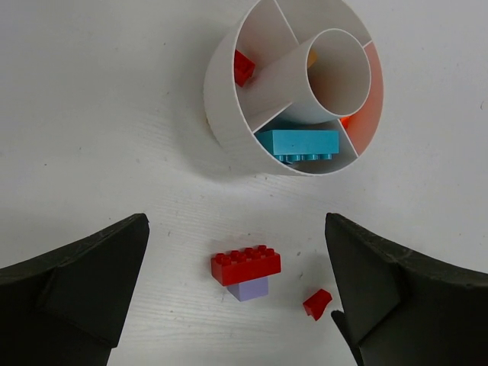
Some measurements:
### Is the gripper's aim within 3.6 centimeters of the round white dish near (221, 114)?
yes

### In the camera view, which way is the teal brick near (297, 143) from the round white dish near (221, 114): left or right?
right

